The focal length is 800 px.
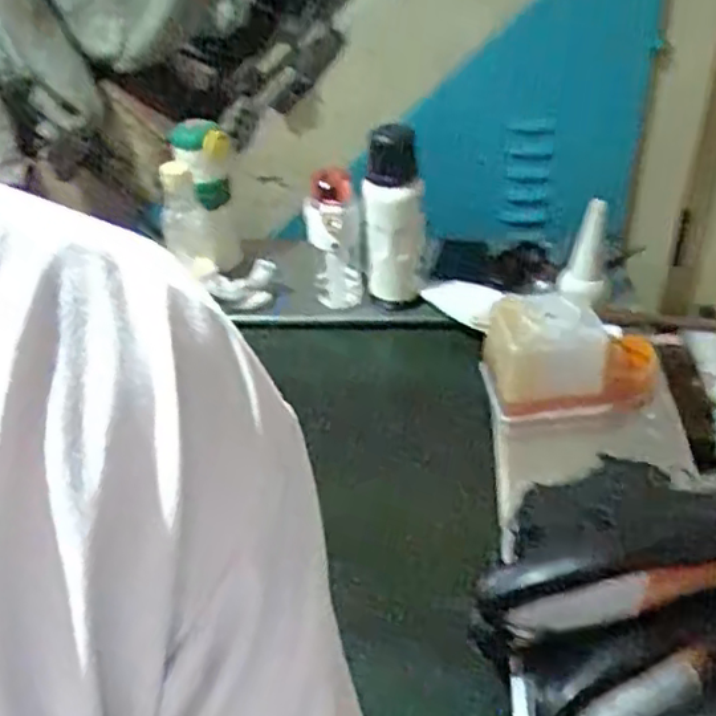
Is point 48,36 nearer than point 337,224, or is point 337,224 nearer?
point 337,224

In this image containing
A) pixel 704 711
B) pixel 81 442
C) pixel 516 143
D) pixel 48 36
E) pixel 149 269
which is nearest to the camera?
pixel 81 442

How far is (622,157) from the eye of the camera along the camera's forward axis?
42.69 inches

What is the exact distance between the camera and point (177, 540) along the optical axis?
0.686 feet

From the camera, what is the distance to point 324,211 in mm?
1032

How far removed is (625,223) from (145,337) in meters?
1.13

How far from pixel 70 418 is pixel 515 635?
0.53m

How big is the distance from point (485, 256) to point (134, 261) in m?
1.08

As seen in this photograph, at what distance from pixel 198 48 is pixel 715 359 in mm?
1077

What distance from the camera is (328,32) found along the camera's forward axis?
1256mm

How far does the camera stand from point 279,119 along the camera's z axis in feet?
4.28

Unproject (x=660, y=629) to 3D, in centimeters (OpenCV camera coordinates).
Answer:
(23.9, 21.4, 63.3)

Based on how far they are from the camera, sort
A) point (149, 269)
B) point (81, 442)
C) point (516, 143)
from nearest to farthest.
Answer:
point (81, 442)
point (149, 269)
point (516, 143)

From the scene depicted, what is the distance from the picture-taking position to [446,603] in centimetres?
67.5

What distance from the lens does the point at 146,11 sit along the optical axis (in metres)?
1.37

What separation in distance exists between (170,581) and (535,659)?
0.51 metres

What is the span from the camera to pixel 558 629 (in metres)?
0.64

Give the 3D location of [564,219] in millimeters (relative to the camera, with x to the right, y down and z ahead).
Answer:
(338, -228, 1310)

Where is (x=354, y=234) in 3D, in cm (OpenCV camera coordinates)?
(-0.4, -16.6, 106.8)

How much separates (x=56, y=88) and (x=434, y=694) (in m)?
1.26

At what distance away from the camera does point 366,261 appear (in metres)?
1.10

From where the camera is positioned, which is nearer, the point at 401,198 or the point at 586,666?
the point at 586,666

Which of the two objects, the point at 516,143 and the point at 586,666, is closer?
the point at 586,666
